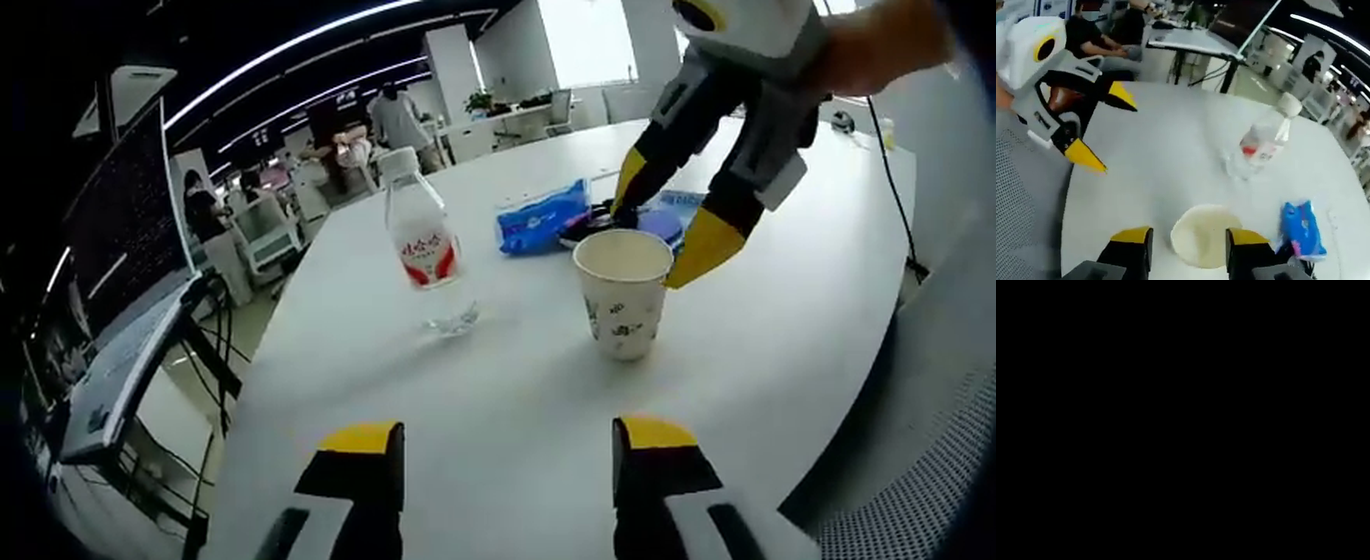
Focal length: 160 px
- When you look at this picture and think about how far things are from the camera, which would you say is nearer, pixel (1122, 163) or pixel (1087, 203)?
- pixel (1087, 203)
- What's the depth to pixel (1167, 235)? Round it.
- 19 cm
- Quick one: pixel (1189, 204) or pixel (1231, 171), which is farther out from the camera?
- pixel (1231, 171)
- If I'm looking through this camera, how far away is pixel (1235, 170)? Round it.
- 26 cm
- Depth estimate for pixel (1165, 252), please. Round it.
- 17 cm
